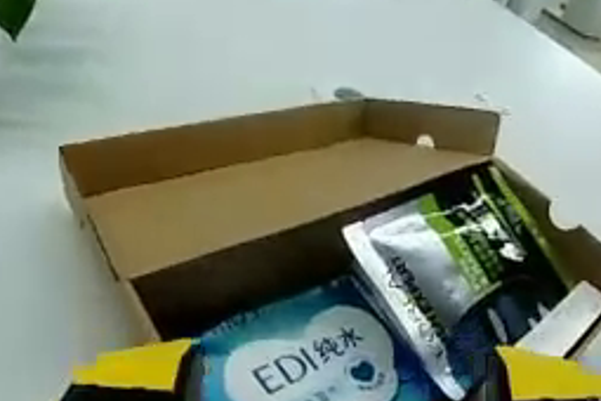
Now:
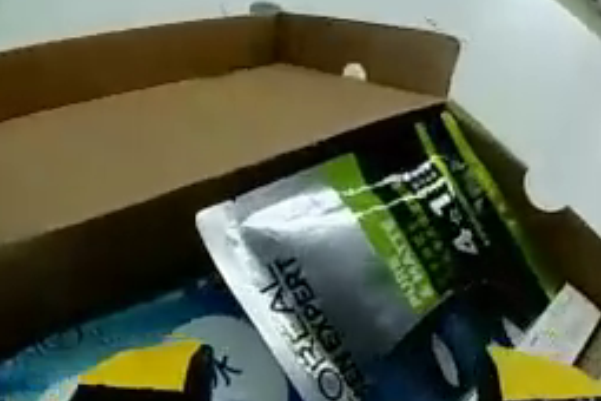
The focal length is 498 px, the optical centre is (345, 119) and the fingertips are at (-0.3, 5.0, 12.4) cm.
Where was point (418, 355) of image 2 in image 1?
[480, 320]
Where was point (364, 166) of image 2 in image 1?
[439, 202]
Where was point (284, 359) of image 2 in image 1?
[396, 319]
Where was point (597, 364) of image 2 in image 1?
out of view
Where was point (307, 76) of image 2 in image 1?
[389, 146]
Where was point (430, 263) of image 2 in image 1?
[485, 263]
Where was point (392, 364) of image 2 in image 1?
[463, 325]
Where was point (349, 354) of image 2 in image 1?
[436, 316]
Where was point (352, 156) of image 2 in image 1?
[431, 196]
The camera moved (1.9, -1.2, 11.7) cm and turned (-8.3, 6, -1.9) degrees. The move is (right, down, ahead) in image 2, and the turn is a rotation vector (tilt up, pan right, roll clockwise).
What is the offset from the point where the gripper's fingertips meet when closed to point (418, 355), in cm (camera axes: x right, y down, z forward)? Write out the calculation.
Same point in image 1: (480, 320)
Lens distortion: significant, but it mostly cancels in the depth
Corrected for the turn = (480, 320) rotated by (8.3, -6, 1.9) degrees = (415, 240)
Disparity in y = 240 - 355 = -115 px
Pixels from centre = 240 - 119 = 121 px
Depth = (focal length * move down - pixels from centre * move ahead) / disparity = (498 * (-1.2) - 121 * 11.7) / (-115) = (-597.6 - 1415.7) / (-115) = -2013.3 / (-115) = 17.5 cm
Right of the camera ~ 2.8 cm
Down from the camera ~ 9.0 cm
Offset = (right, down, depth) - fingertips = (2.8, 9.0, 17.5) - (-0.3, 5.0, 12.4) = (3.1, 4.0, 5.1) cm
Is that point where the fingertips would close? no
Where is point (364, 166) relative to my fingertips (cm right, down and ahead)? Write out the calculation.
Same point in image 1: (439, 202)
Lens distortion: small
Corrected for the turn = (439, 202) rotated by (8.3, -6, 1.9) degrees = (383, 131)
Disparity in y = 131 - 166 = -35 px
Pixels from centre = 131 - 119 = 12 px
Depth = (focal length * move down - pixels from centre * move ahead) / disparity = (498 * (-1.2) - 12 * 11.7) / (-35) = (-597.6 - 140.4) / (-35) = -738 / (-35) = 21.1 cm
Right of the camera = (x - centre x) * depth / focal length = (364 - 345) * 21.1 / 498 = 0.8 cm
Down from the camera = (y - centre y) * depth / focal length = (166 - 119) * 21.1 / 498 = 2.0 cm
Offset = (right, down, depth) - fingertips = (0.8, 2.0, 21.1) - (-0.3, 5.0, 12.4) = (1.1, -3.0, 8.7) cm
Is that point where the fingertips would close? no
